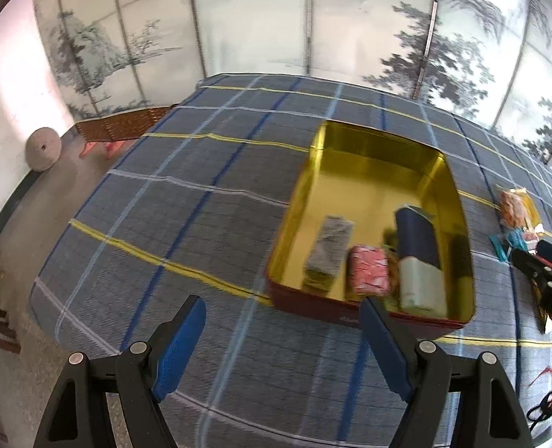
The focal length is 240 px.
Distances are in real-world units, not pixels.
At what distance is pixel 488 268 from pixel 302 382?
0.25 metres

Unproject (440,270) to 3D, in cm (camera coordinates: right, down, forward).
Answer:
(15.7, 4.3, 18.7)

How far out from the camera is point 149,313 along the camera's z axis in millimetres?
191

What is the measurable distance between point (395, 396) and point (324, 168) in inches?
10.52

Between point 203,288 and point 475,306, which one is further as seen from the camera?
point 203,288

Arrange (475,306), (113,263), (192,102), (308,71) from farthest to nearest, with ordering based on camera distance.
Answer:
(308,71) > (192,102) > (113,263) > (475,306)

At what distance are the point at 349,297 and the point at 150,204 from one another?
0.25 meters

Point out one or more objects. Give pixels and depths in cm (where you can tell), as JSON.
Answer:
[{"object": "tin", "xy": [377, 188], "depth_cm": 27.9}, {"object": "pink packet", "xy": [367, 272], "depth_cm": 18.4}, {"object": "dark grey packet", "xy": [328, 251], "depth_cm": 18.6}, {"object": "orange packet", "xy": [515, 208]}, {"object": "small teal packet", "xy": [515, 237]}, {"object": "desk", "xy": [190, 219], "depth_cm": 25.7}]

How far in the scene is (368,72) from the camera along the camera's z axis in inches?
32.03

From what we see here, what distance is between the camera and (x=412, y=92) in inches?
31.24

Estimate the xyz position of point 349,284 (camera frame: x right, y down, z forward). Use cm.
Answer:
(6.1, 5.0, 18.9)

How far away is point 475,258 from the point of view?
210mm

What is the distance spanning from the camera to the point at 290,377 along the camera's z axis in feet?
0.52

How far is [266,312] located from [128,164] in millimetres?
328

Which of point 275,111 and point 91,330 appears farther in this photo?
point 275,111

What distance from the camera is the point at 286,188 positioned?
28.1 centimetres

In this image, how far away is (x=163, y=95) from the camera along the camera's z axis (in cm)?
112.9

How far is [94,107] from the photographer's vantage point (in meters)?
1.22
